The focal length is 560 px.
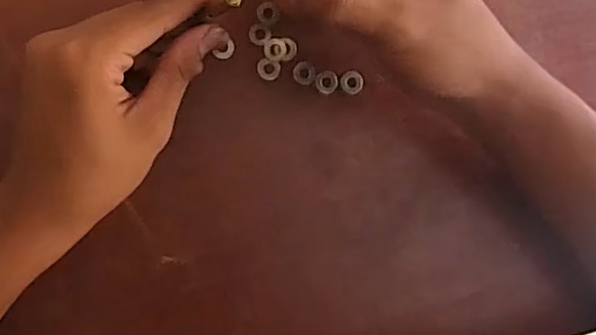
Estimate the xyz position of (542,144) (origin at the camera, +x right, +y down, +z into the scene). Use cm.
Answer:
(12.6, -1.2, 30.6)

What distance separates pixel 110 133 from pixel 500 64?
0.604ft

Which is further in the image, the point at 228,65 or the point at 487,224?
the point at 487,224

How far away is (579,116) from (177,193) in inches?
8.39

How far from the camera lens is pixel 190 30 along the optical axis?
0.28 m

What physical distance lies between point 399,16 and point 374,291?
0.17 meters

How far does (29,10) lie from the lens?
0.958 feet

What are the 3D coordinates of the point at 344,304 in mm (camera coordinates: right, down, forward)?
(27, 83, 341)

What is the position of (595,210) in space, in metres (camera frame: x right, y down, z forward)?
(0.163, 0.024, 0.327)

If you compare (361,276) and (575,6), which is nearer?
(361,276)

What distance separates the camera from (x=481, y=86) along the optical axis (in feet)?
0.91

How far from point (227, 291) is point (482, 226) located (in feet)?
0.53

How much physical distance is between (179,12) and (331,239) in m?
0.16

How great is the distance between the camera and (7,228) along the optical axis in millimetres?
248

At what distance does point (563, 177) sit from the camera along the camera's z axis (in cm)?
31.8

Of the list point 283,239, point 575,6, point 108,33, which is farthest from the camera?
point 575,6

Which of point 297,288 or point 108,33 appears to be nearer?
point 108,33

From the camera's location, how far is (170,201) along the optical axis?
0.31m

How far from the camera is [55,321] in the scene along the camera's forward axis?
11.69 inches

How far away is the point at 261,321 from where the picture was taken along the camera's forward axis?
0.33 m

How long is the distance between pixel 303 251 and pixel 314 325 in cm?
4.5

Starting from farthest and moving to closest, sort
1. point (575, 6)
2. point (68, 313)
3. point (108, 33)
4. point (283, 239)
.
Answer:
point (575, 6) → point (283, 239) → point (68, 313) → point (108, 33)

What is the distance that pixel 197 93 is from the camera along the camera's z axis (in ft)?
1.03
